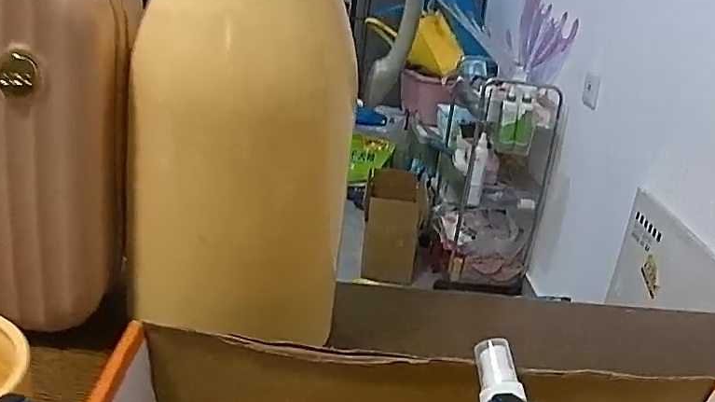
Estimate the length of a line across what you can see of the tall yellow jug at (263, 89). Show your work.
Actual size ≈ 12.9 cm
Edges: (132, 71), (354, 103)
Apparent size = sqrt((354 - 132)^2 + (103 - 71)^2) = 224 px
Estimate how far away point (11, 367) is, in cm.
31.4
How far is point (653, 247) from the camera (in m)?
1.275
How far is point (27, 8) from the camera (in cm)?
34.4
